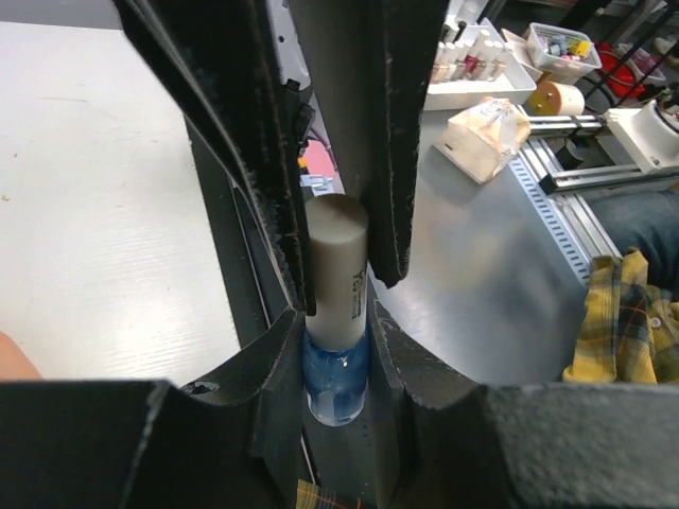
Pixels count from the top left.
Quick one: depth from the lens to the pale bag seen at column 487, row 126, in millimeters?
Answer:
approximately 608 millimeters
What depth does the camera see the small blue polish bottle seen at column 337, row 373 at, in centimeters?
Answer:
approximately 12 centimeters
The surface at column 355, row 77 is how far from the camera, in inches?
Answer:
approximately 3 inches
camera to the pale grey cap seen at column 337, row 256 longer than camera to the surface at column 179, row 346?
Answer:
no
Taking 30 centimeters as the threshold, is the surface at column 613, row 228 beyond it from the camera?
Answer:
yes
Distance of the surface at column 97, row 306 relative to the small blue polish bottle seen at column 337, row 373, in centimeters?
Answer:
approximately 36 centimeters
